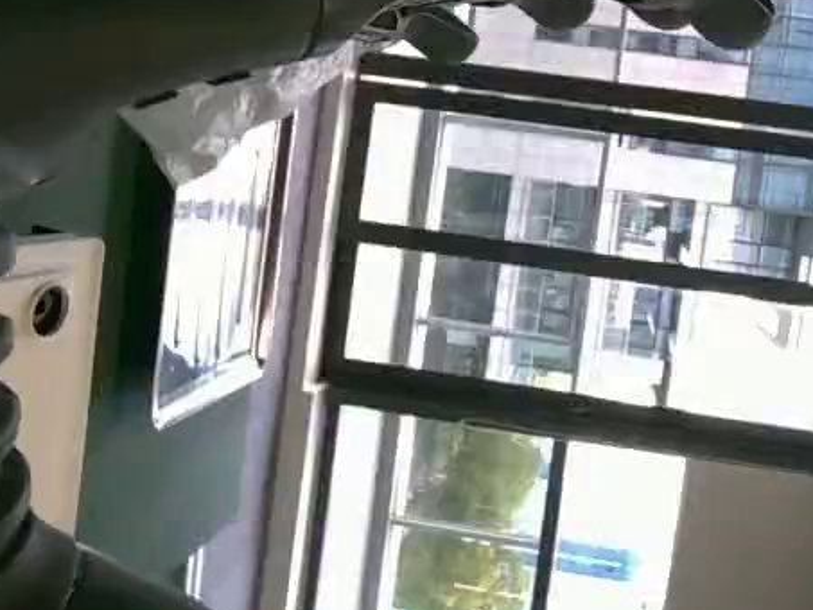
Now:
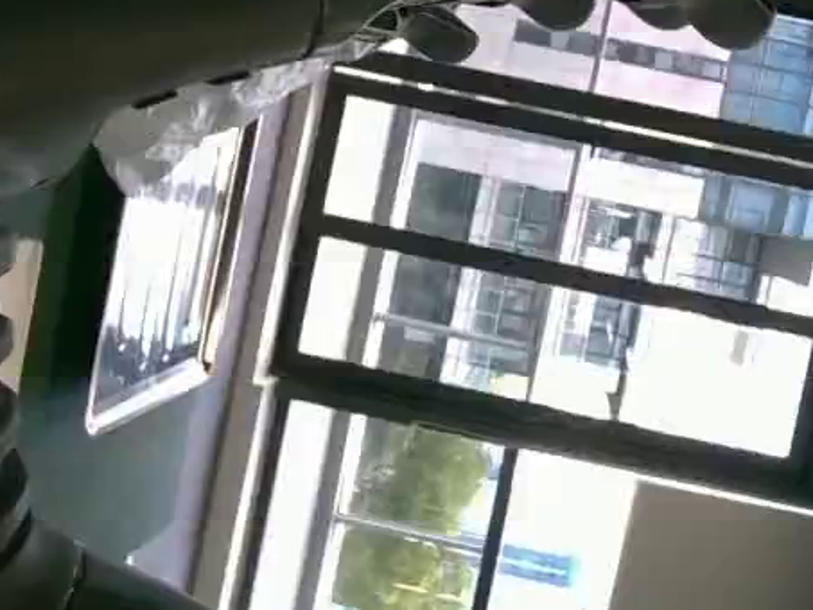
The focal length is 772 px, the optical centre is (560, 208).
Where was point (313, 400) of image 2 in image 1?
[362, 404]
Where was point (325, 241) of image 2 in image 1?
[363, 247]
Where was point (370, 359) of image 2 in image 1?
[415, 362]
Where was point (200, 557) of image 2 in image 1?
[264, 559]
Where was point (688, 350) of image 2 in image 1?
[731, 337]
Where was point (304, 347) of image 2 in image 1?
[350, 353]
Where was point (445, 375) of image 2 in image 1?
[491, 375]
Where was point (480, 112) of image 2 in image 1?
[506, 110]
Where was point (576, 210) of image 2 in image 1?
[609, 204]
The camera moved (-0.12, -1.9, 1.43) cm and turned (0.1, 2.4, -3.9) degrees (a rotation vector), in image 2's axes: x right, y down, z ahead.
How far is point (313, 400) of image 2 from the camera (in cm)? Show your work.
In image 1: (362, 404)
Lens distortion: small
With the camera's turn undone = (362, 404) rotated by (-0.1, -2.4, 3.9) degrees = (314, 393)
Parallax in y = 393 − 400 = -7 px, too small to triangulate
Estimated depth ≈ 298.8 cm
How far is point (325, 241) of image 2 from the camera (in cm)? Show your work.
In image 1: (363, 247)
Lens distortion: small
With the camera's turn undone = (363, 247) rotated by (-0.1, -2.4, 3.9) degrees = (326, 234)
Parallax in y = 234 − 241 = -7 px, too small to triangulate
Estimated depth ≈ 309.0 cm
